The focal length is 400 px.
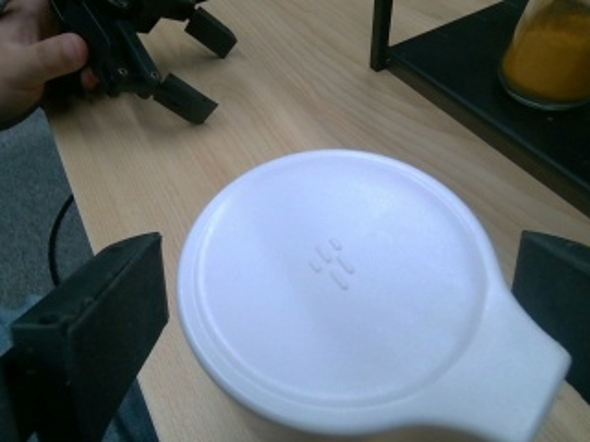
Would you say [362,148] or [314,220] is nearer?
[314,220]

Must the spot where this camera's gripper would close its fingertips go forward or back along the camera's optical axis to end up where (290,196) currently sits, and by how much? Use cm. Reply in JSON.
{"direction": "back", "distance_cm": 2.8}

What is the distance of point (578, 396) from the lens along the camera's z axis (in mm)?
175

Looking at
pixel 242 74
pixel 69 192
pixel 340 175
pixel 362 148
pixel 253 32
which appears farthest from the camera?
pixel 69 192

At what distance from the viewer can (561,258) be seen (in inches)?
3.11

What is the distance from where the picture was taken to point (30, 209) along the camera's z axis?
42.81 inches

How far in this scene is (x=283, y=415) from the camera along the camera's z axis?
2.36 inches

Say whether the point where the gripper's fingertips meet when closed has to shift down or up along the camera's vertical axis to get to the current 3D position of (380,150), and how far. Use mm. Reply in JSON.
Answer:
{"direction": "up", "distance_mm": 57}

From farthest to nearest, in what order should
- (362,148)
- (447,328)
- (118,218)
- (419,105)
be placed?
(419,105), (362,148), (118,218), (447,328)

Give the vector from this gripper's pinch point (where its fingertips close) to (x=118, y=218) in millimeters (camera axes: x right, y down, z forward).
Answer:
(-120, -10, 139)

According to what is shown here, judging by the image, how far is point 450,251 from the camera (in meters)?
0.073

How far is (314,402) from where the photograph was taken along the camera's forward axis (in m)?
0.061

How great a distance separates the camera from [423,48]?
0.323m

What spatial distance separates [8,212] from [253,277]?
4.171 feet

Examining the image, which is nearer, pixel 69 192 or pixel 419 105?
pixel 419 105

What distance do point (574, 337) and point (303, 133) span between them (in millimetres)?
235

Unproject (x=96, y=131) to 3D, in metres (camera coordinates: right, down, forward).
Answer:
(-0.151, -0.068, 0.304)

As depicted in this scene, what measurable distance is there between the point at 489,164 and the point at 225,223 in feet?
0.764

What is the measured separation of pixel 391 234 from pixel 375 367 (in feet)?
0.084

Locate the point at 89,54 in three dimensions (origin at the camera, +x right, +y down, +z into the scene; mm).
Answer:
(-134, -109, 260)

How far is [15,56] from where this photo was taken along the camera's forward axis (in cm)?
25.7

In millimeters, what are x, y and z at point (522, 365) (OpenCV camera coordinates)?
(35, 22, 61)

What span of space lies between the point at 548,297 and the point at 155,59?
1.208 ft

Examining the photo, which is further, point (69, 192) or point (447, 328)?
point (69, 192)

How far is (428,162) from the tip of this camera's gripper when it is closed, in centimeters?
17.8

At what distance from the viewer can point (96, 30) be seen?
25.3cm
